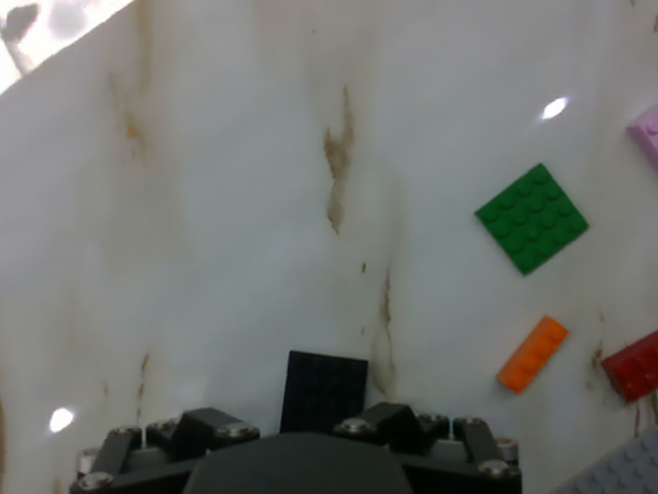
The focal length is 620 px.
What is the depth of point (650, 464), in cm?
25.4
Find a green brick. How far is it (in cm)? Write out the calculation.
Location: (532, 220)
Edges: (499, 245), (565, 194)
Size in pixels = √((565 - 499)² + (245 - 194)²) = 83 px
Real size ≈ 3.2 cm
Depth = focal length × real size / size in pixels = 620 × 3.2 / 83 = 23.9 cm
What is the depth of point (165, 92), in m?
0.24
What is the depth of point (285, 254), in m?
0.25
